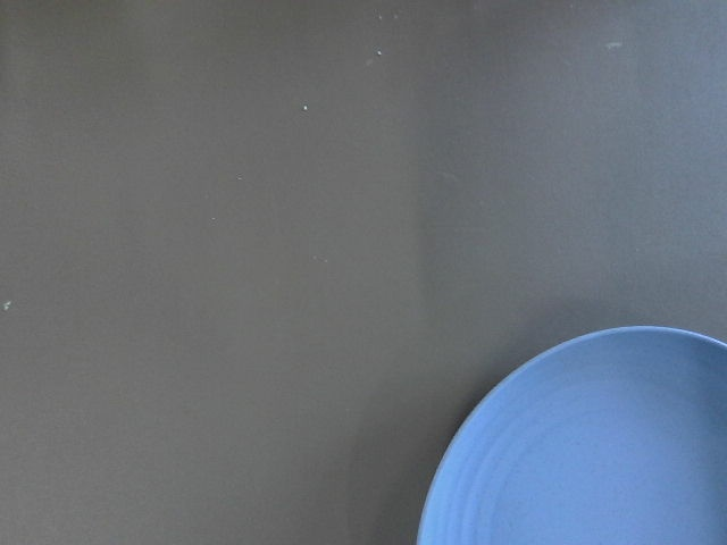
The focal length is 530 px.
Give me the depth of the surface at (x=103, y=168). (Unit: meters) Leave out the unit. 0.256
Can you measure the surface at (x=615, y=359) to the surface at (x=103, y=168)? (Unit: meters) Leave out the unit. 0.273
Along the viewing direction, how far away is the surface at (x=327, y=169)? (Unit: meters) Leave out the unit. 0.268
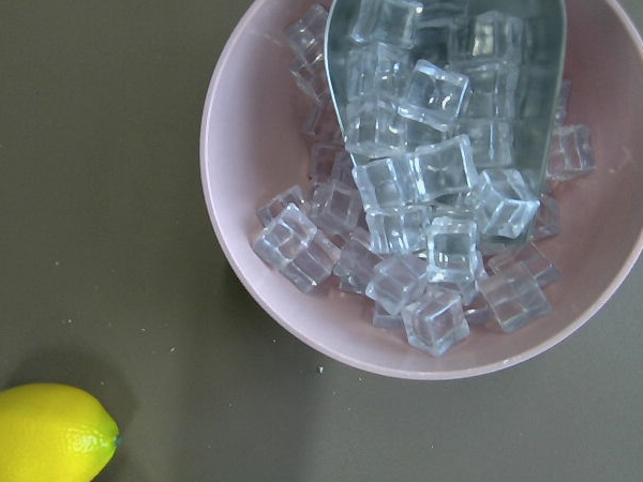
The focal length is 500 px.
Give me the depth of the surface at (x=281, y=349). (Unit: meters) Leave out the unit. 0.321
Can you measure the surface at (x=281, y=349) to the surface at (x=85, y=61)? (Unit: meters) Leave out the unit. 0.232
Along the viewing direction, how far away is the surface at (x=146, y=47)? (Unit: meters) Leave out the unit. 0.326
